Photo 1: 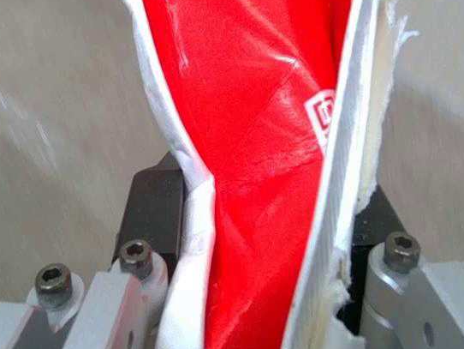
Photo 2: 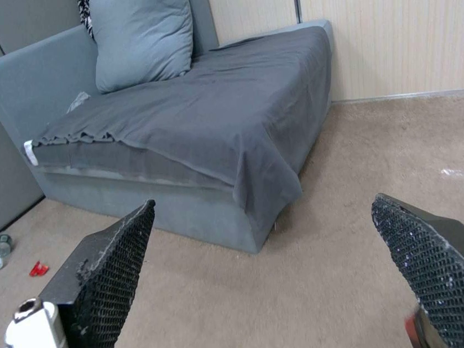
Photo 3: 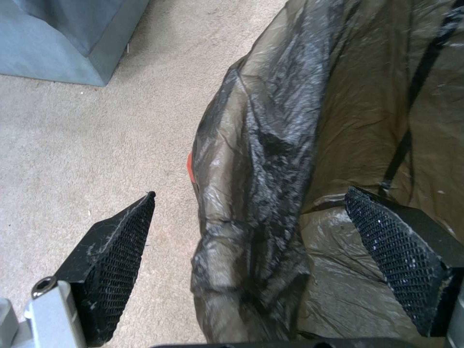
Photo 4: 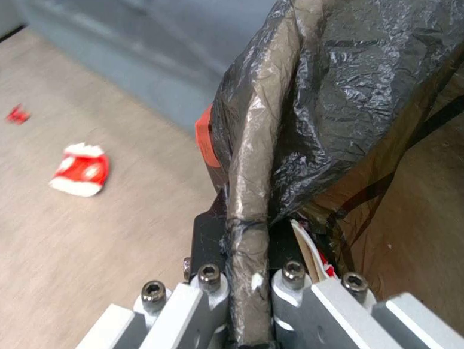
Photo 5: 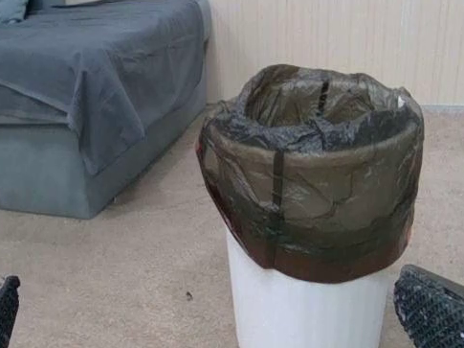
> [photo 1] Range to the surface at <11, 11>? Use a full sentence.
The surface at <11, 11> has a depth from the camera of 26.4 inches.
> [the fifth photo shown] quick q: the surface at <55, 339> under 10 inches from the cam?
nope
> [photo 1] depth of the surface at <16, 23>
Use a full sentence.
The depth of the surface at <16, 23> is 25.9 inches.
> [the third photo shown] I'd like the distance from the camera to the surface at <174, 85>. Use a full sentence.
The camera sees the surface at <174, 85> at a depth of 19.9 inches.
